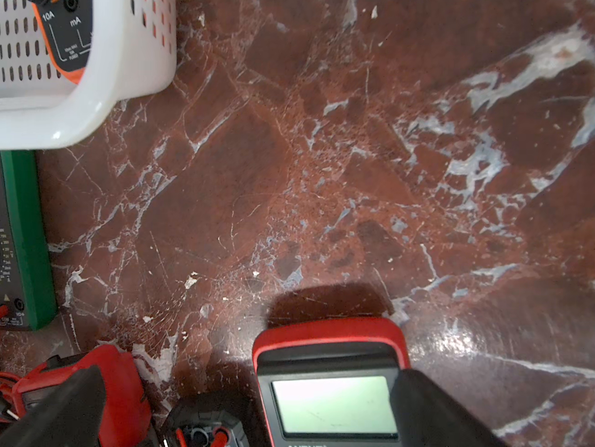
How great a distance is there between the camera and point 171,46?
0.168m

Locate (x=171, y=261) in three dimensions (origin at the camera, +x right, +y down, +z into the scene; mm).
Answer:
(-95, 26, 218)

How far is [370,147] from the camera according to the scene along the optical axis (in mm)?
186

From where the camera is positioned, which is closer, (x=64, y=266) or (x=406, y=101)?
(x=406, y=101)

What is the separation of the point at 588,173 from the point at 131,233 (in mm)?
271

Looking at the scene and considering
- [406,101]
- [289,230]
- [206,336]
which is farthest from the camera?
[206,336]

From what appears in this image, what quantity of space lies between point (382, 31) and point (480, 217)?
4.23 inches

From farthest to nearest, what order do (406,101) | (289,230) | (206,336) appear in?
(206,336) → (289,230) → (406,101)

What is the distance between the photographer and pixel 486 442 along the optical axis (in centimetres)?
7.5

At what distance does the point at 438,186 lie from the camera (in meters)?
0.186

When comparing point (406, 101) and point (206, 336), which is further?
point (206, 336)

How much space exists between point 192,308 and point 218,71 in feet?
0.514

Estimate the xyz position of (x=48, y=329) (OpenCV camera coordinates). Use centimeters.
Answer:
(-22.6, 9.0, 25.0)

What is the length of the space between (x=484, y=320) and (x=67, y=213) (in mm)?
297

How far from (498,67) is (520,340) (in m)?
0.136

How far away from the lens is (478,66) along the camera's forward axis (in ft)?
0.564

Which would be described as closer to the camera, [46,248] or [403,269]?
[403,269]

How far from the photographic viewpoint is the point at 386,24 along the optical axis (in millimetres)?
173

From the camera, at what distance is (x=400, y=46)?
0.571 ft

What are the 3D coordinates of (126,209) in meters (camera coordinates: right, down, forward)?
(-0.131, -0.010, 0.216)

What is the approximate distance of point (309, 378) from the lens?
0.597 ft

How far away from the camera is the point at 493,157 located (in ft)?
0.589

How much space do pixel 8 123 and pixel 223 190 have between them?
120mm
